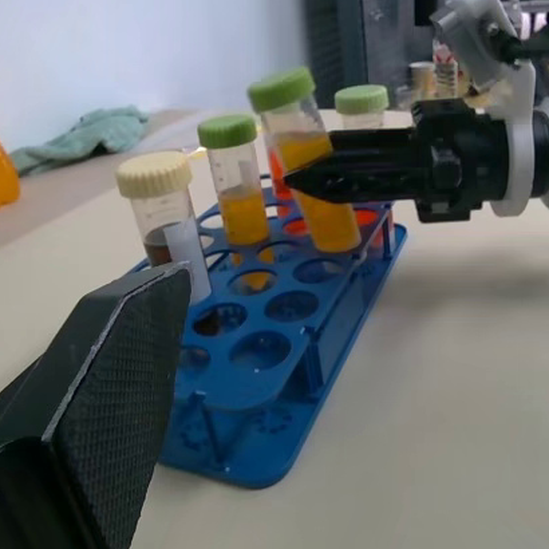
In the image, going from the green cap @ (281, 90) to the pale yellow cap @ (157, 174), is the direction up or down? down
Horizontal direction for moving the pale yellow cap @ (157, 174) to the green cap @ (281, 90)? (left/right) right
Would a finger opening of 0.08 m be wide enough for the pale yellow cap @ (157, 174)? yes
